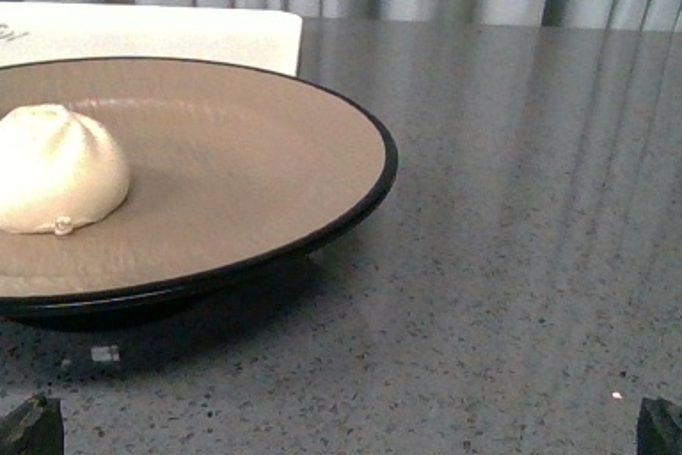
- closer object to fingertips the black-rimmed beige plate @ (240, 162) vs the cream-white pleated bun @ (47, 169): The cream-white pleated bun.
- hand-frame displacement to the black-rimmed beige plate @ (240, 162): 2.5 cm left / 4.7 cm down / 21.0 cm forward.
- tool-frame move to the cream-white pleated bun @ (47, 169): 8.7 cm left / 2.4 cm down / 14.7 cm forward.
